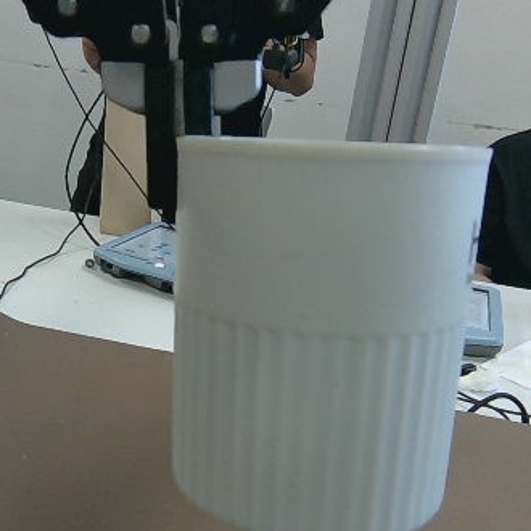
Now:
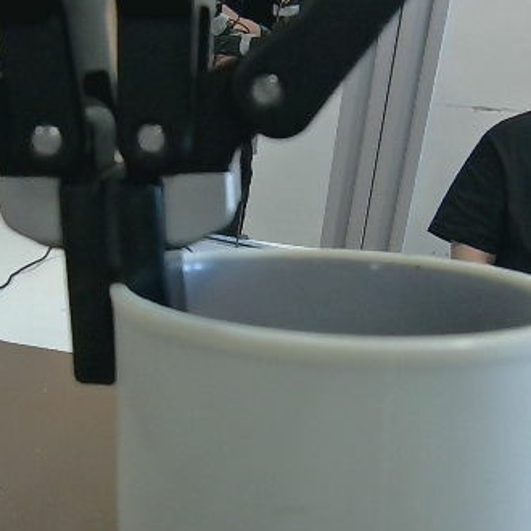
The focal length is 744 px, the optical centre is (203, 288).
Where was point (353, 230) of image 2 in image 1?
hidden
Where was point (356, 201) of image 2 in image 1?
hidden
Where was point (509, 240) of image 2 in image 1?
[505, 254]
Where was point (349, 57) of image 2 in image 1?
moved
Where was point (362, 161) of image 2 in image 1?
hidden
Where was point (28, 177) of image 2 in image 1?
moved
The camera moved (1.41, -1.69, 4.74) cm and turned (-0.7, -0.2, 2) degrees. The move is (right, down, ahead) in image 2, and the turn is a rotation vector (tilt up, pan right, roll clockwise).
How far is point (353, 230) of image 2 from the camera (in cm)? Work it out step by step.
In image 1: hidden, so can't triangulate
Depth by eye: about 54.7 cm
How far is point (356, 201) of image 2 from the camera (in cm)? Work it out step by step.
In image 1: hidden, so can't triangulate
Depth by eye: about 53.9 cm
